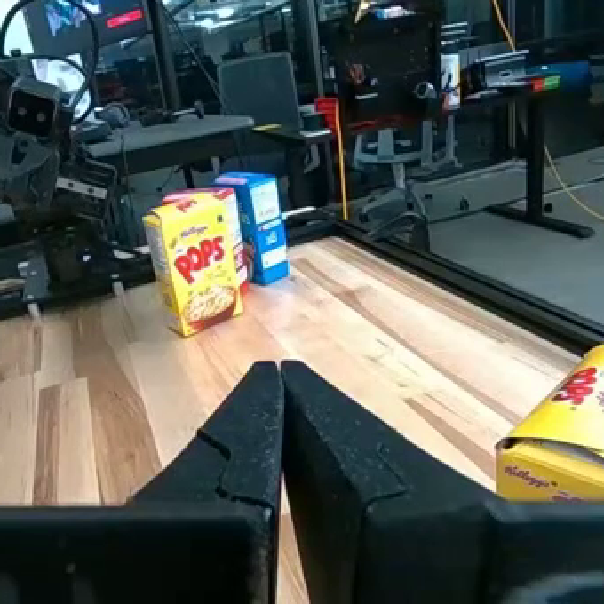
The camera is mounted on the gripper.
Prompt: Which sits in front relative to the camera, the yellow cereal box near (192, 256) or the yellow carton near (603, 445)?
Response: The yellow carton

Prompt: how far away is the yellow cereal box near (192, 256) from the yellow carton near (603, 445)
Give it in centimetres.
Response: 44.7 centimetres

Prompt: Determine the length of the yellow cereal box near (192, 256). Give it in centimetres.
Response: 13.2 centimetres

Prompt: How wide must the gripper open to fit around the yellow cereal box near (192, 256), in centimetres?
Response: 8.3 centimetres

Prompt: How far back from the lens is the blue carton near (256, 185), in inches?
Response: 25.6 inches

